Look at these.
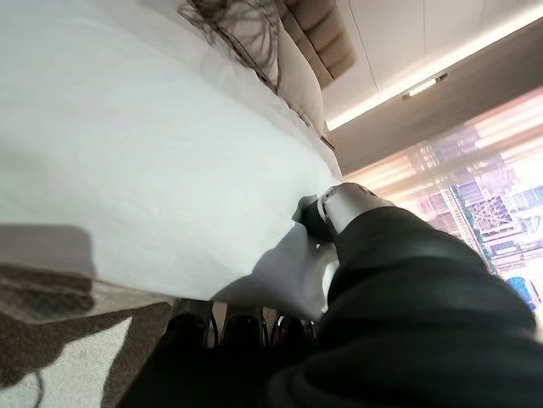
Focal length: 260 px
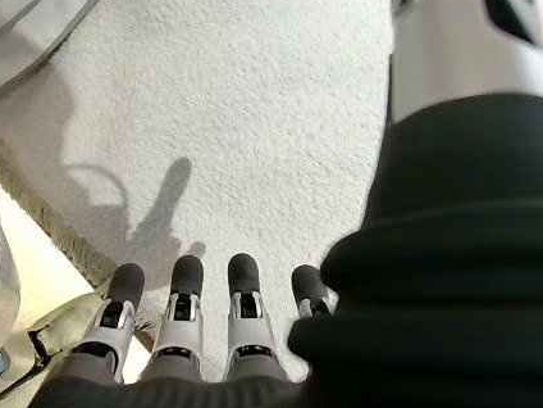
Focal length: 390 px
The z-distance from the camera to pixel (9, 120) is 1.0 ft.
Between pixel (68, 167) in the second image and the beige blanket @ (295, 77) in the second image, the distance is 0.7 ft.
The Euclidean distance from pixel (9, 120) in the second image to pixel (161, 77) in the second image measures 0.5 ft.
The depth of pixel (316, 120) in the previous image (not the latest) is 5.1 ft.
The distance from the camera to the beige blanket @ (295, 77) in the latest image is 1.0 ft.
